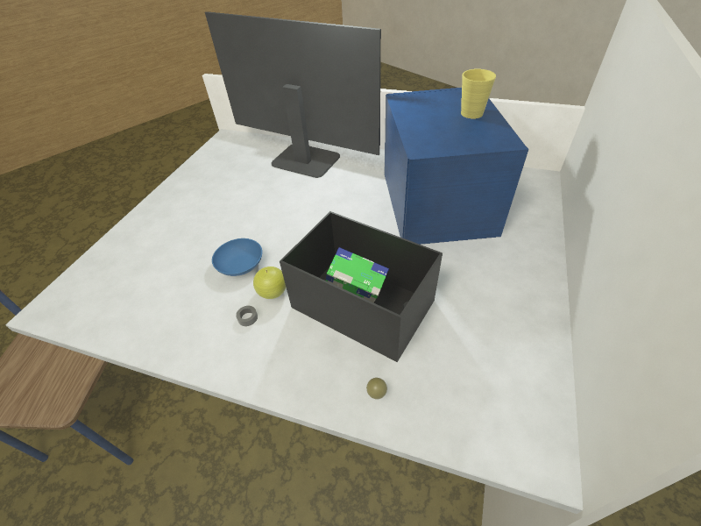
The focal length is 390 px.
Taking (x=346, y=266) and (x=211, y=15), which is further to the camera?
(x=211, y=15)

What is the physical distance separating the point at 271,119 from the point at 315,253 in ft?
2.20

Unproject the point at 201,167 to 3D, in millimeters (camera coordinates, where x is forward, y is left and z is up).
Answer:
(1456, 562, 361)

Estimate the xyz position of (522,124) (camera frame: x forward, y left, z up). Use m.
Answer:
(1.255, -0.558, 0.450)

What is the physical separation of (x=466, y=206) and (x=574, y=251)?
292mm

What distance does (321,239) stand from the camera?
3.192ft

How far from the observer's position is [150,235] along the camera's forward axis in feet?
3.93

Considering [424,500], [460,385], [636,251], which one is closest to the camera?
[636,251]

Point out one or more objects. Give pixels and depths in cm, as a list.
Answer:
- bowl (237, 257): 110.8 cm
- ball (377, 387): 77.8 cm
- monitor (302, 84): 122.9 cm
- box (357, 274): 85.3 cm

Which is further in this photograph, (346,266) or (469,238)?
(469,238)

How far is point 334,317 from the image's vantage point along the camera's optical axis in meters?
0.89

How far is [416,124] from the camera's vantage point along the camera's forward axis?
1027 mm

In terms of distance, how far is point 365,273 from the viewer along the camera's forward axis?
85.6 centimetres

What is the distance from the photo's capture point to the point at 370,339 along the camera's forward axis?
33.87 inches

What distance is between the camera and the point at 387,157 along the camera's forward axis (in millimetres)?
1240

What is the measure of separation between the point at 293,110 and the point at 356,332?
0.80m

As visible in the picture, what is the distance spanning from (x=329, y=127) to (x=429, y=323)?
750mm

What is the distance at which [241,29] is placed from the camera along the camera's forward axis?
1.20 m
